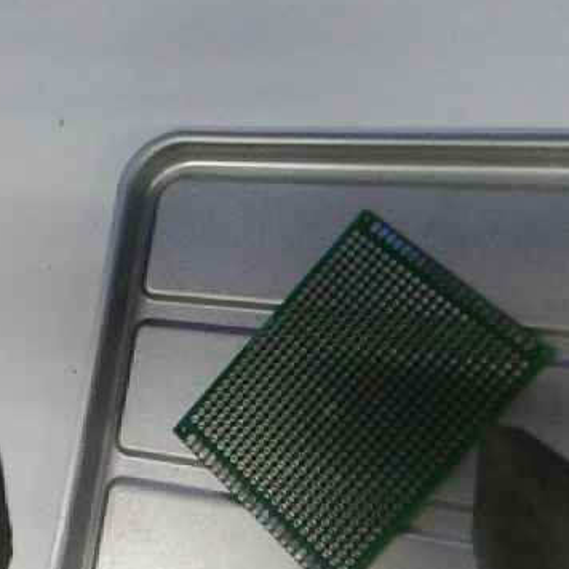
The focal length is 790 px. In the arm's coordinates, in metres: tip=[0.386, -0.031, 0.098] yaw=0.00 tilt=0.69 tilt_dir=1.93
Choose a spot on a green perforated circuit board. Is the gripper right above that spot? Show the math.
Green perforated circuit board: pixel (366, 395)
Spot straight below the gripper: (343, 500)
Error right in the image ~ 0.007 m
Error up in the image ~ 0.025 m
Image right, in the arm's axes = (cos(yaw), sin(yaw)) = (cos(0.00), sin(0.00)) = (1.000, 0.000)
Image up, in the arm's axes = (-sin(yaw), cos(yaw)) = (0.000, 1.000)
Move = error right * image right + error up * image up = 0.007 * (1.000, 0.000) + 0.025 * (0.000, 1.000) = (0.007, 0.025) m
New position = tip + move = (0.386, -0.031) + (0.007, 0.025) = (0.393, -0.006) m
Length of the move = sqrt(0.007**2 + 0.025**2) = 0.026 m
Lined up (within 0.02 m)? 0.026 >= 0.02, so no
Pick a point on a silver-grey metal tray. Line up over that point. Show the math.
Silver-grey metal tray: pixel (104, 445)
Spot straight below the gripper: (343, 500)
Error right in the image ~ -0.066 m
Error up in the image ~ 0.016 m
Image right, in the arm's axes = (cos(yaw), sin(yaw)) = (cos(0.00), sin(0.00)) = (1.000, 0.000)
Image up, in the arm's axes = (-sin(yaw), cos(yaw)) = (0.000, 1.000)
Move = error right * image right + error up * image up = -0.066 * (1.000, 0.000) + 0.016 * (0.000, 1.000) = (-0.066, 0.016) m
New position = tip + move = (0.386, -0.031) + (-0.066, 0.016) = (0.320, -0.015) m
Length of the move = sqrt((-0.066)**2 + 0.016**2) = 0.068 m
Already lined up (within 0.02 m)? 0.068 >= 0.02, so no
